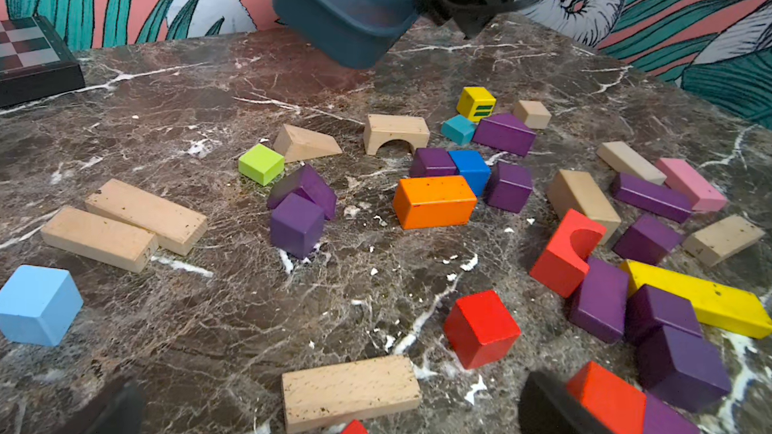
**Question:** distance gripper fingertips→the purple bricks seen at column 296, row 222? A rough figure will do.
**Answer:** ~18 cm

